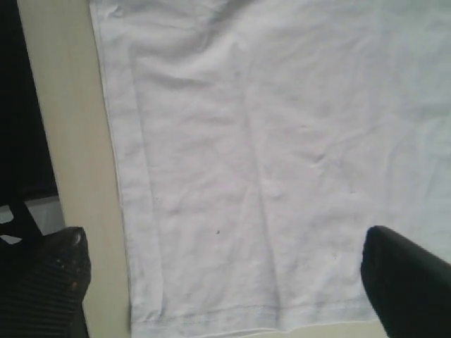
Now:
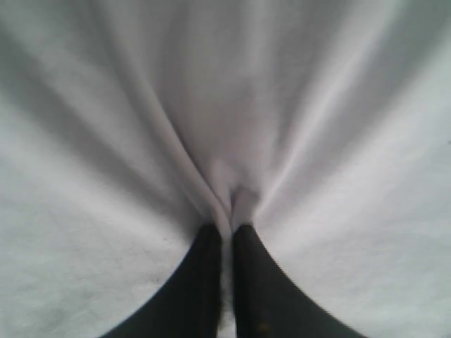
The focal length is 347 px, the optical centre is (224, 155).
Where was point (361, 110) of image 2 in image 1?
[435, 181]
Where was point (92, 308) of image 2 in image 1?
[338, 257]
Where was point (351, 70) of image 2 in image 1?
[432, 169]
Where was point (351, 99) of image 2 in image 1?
[432, 177]
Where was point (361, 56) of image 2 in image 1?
[435, 164]
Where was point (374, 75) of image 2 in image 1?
[439, 170]
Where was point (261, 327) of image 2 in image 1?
on the gripper
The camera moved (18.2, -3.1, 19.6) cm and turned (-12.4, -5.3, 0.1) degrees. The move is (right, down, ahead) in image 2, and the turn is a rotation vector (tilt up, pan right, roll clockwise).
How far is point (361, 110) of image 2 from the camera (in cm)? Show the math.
Match in image 1: (435, 181)
Lens distortion: small
Without the rotation = (435, 181) rotated by (12.4, 5.3, -0.1) degrees = (484, 104)
Parallax in x = 484 - 361 = 123 px
Pixels from centre = 484 - 224 = 260 px
Depth = (focal length * move right - pixels from centre * move ahead) / parallax = (347 * 18.2 - 260 * 19.6) / 123 = (6315.4 - 5096) / 123 = 1219.4 / 123 = 9.9 cm
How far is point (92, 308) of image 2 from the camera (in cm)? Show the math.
Match in image 1: (338, 257)
Lens distortion: small
Without the rotation = (338, 257) rotated by (12.4, 5.3, -0.1) degrees = (370, 181)
Parallax in x = 370 - 92 = 278 px
Pixels from centre = 370 - 224 = 146 px
Depth = (focal length * move right - pixels from centre * move ahead) / parallax = (347 * 18.2 - 146 * 19.6) / 278 = (6315.4 - 2861.6) / 278 = 3453.8 / 278 = 12.4 cm
